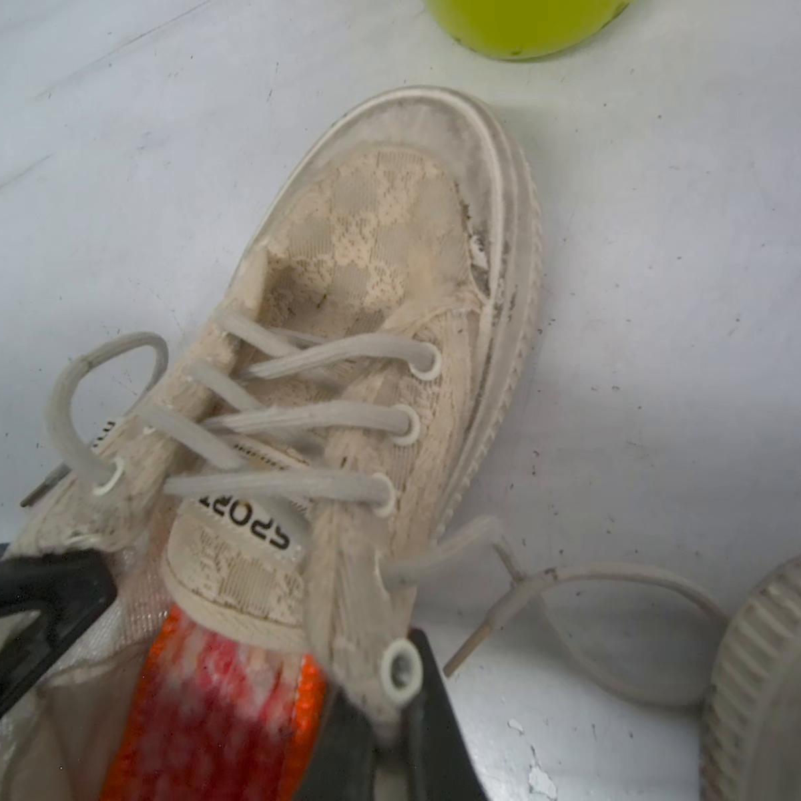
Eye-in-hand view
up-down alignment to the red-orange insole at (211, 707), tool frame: 26 mm down.
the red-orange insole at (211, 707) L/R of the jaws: Left.
